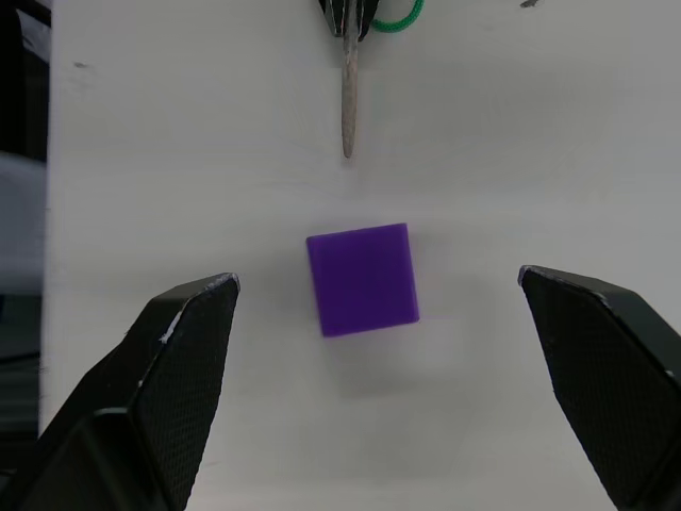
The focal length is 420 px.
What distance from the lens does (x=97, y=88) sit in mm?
135

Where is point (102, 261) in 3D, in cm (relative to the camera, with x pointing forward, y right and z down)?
(13.1, -7.5, 0.3)

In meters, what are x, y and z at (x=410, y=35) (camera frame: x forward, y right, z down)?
(0.142, 0.024, -0.074)

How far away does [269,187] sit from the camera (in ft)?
0.446

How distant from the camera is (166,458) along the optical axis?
6.2 centimetres

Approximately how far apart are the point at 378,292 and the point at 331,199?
0.037m

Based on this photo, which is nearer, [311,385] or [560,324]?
[560,324]

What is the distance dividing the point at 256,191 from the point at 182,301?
0.226 feet

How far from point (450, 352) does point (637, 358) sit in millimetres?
64

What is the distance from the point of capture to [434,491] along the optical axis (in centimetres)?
11.8

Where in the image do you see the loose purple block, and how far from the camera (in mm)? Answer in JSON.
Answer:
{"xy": [362, 278], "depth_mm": 118}

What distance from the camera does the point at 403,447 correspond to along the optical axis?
123 millimetres

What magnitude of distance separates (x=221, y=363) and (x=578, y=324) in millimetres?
73

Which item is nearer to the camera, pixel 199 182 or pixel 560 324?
pixel 560 324

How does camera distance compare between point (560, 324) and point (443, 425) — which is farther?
point (443, 425)

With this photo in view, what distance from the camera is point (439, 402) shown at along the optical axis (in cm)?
12.3

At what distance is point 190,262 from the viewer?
5.10 inches

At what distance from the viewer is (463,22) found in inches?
5.71
